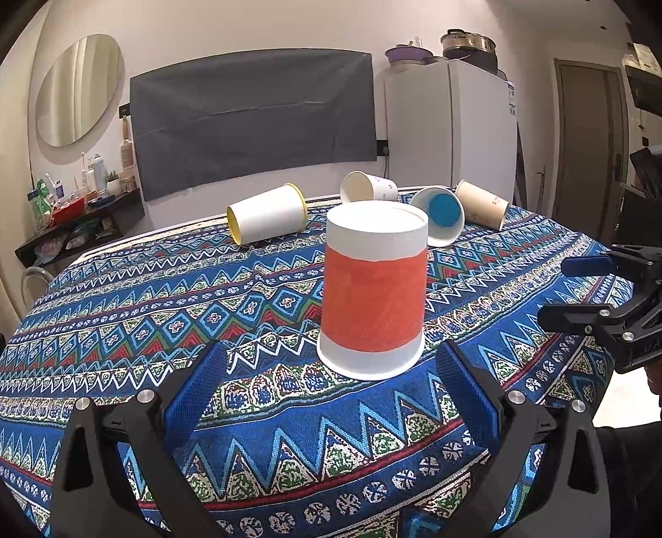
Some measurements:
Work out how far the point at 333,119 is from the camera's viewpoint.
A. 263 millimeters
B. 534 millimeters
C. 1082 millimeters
C
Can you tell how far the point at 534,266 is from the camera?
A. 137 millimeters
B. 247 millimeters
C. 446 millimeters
B
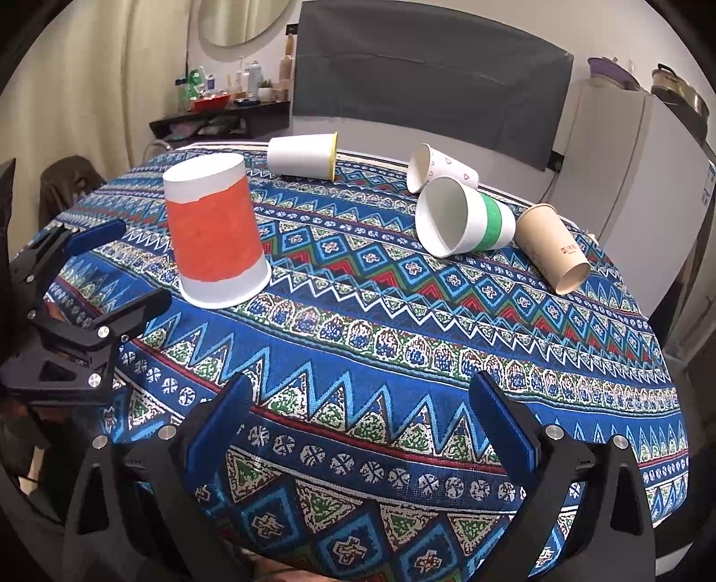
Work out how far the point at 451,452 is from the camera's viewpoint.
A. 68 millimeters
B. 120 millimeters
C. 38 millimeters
B
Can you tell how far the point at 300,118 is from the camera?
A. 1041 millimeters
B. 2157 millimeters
A
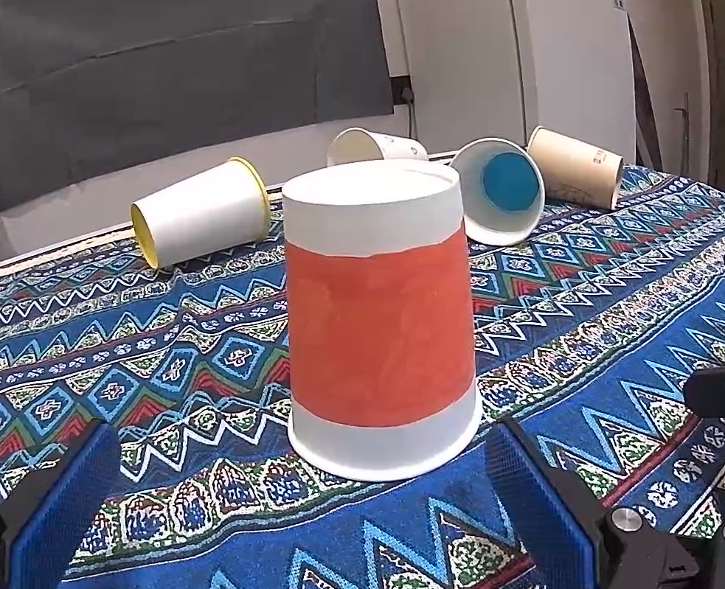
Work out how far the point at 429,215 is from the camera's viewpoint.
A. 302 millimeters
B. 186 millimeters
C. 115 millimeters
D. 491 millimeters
C
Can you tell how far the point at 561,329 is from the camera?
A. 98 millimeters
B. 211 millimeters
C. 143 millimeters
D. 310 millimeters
B
